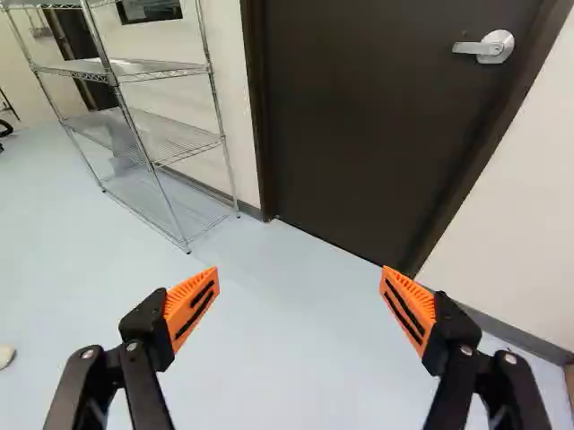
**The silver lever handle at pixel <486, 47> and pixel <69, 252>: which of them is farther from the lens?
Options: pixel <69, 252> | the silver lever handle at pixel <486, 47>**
pixel <69, 252>

